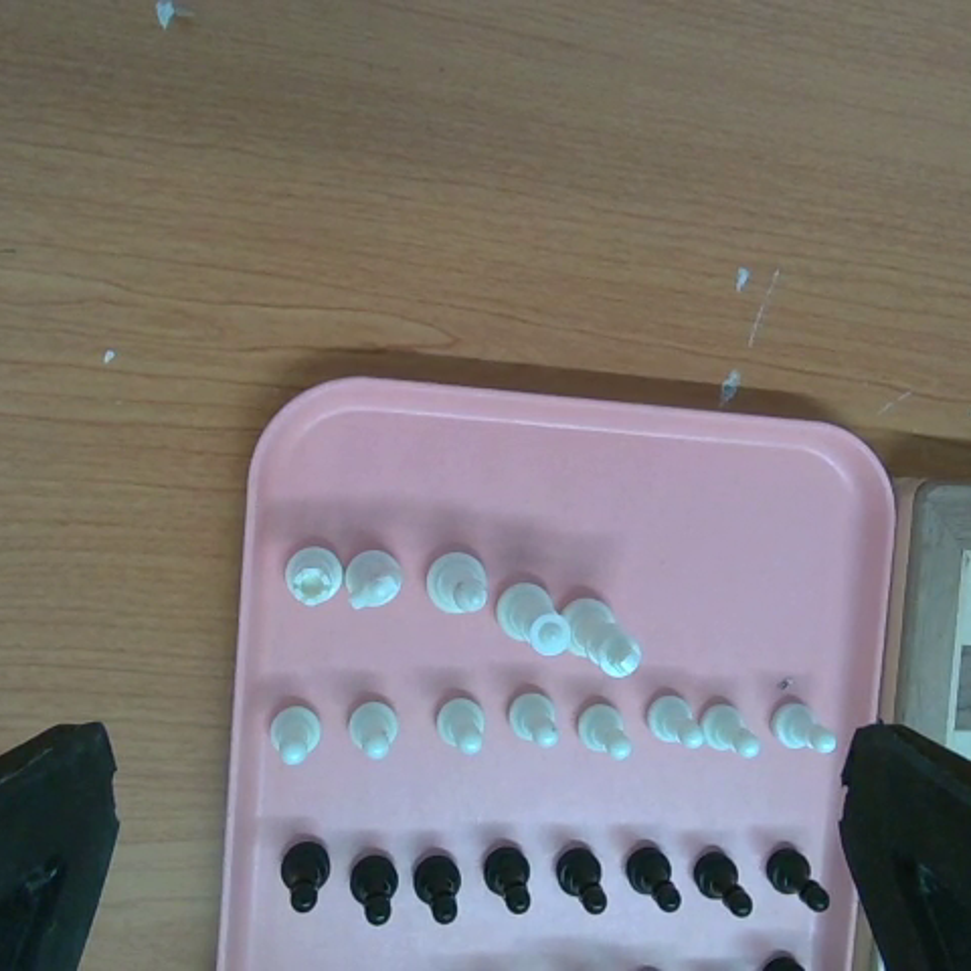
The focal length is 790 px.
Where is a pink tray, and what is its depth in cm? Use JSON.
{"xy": [731, 535], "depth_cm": 27.8}
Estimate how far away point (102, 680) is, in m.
0.247
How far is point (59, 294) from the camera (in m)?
0.241
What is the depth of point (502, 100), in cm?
26.1
